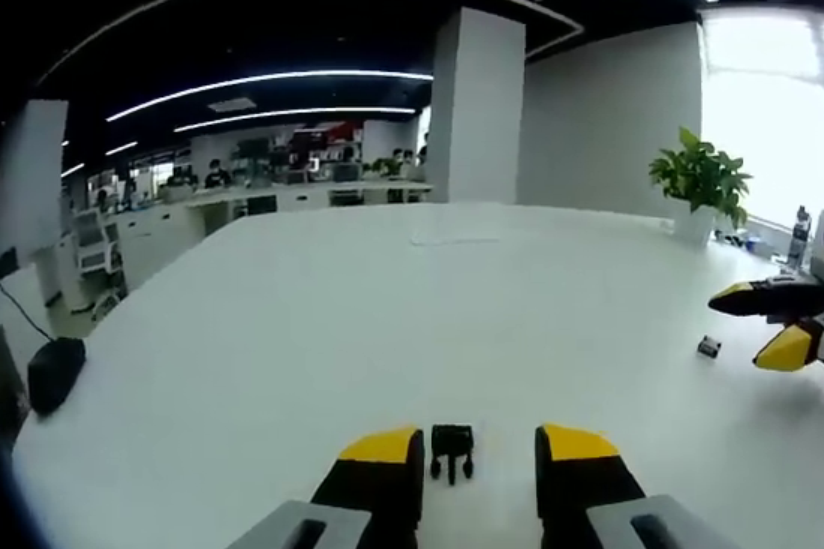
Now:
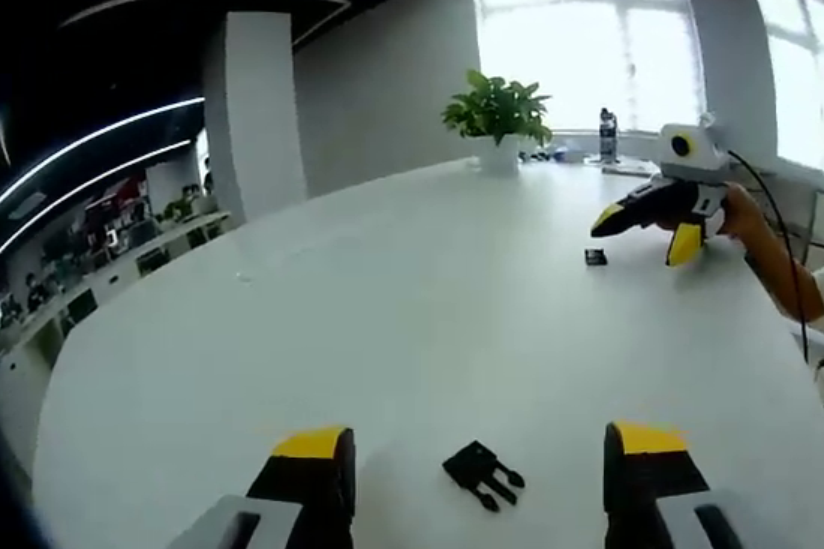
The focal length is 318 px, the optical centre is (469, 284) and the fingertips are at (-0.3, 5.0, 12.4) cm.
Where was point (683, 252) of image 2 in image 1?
[780, 355]
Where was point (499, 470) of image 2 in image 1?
[465, 456]
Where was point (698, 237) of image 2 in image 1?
[806, 349]
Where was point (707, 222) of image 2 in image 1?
out of view
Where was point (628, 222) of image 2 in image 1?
[753, 308]
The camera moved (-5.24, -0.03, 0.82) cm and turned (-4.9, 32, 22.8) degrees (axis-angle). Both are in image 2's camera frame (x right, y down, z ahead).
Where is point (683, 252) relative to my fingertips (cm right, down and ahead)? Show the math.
In image 1: (780, 355)
Lens distortion: too large to triangulate
Depth ≈ 22.8 cm
Right of the camera ≈ 18.4 cm
Down from the camera ≈ -2.7 cm
Offset = (right, down, depth) − fingertips = (18.4, -2.7, 22.8) − (-0.3, 5.0, 12.4) = (18.7, -7.7, 10.4) cm
Is that point where the fingertips would close? no
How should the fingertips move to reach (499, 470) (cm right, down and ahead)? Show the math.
In image 1: (465, 456)
Lens distortion: noticeable, but triangulation still works here
With the camera's turn undone = (465, 456) rotated by (4.9, -32, -22.8) degrees = (349, 463)
Parallax in x = 349 − 499 = -150 px
Pixels from centre = 349 − 469 = -120 px
Depth = (focal length × move right − pixels from centre × move ahead) ÷ parallax = (318 × (-5.24) − (-120) × 0.82) ÷ (-150) = (-1666.32 − (-98.4)) ÷ (-150) = -1567.92 ÷ (-150) = 10.5 cm
Right of the camera ≈ 1.1 cm
Down from the camera ≈ 7.0 cm
Offset = (right, down, depth) − fingertips = (1.1, 7.0, 10.5) − (-0.3, 5.0, 12.4) = (1.4, 2.0, -1.9) cm
Is that point where the fingertips would close? no
